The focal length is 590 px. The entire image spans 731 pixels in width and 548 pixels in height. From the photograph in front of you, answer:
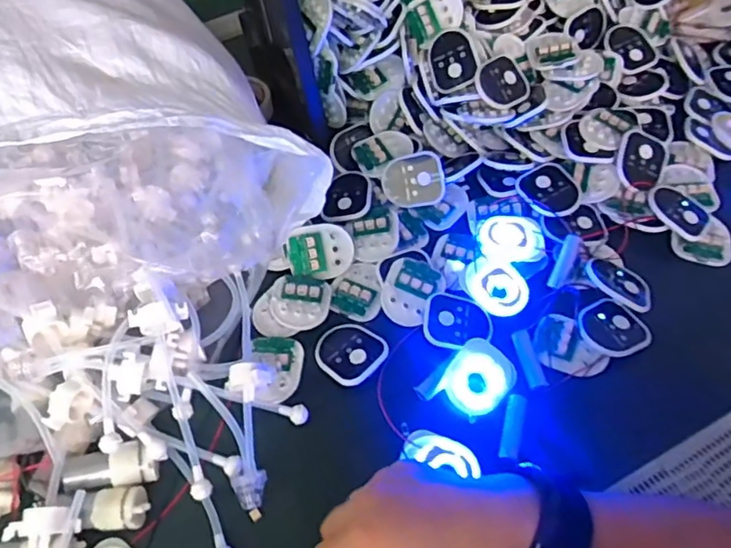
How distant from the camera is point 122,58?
47.7 cm

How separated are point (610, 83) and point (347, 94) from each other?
0.28 m

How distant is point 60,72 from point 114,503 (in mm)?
317

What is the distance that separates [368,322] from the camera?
50.6 centimetres

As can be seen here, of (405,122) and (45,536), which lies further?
(405,122)

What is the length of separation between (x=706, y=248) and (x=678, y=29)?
1.079 ft

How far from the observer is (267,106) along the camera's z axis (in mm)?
676

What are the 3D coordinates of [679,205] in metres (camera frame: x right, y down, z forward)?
(0.289, -0.063, 0.542)

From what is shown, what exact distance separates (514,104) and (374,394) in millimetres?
308

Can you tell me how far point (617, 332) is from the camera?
1.582ft

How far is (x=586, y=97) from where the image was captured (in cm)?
59.2

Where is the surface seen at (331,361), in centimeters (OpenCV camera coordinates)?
(-2.7, 7.0, 47.8)

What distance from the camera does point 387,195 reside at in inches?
22.55

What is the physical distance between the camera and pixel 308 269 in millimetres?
522

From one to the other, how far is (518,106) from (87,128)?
1.250 ft

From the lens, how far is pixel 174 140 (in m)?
0.54

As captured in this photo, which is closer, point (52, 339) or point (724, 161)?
point (52, 339)

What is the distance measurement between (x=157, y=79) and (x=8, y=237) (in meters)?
0.18

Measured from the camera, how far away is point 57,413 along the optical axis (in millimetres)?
413

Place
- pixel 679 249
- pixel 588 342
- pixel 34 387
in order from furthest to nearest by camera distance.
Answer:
pixel 679 249
pixel 588 342
pixel 34 387

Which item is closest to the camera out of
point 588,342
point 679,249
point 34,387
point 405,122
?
point 34,387

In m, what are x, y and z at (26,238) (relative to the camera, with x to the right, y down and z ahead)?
(-0.285, -0.030, 0.495)

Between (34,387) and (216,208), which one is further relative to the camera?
(216,208)
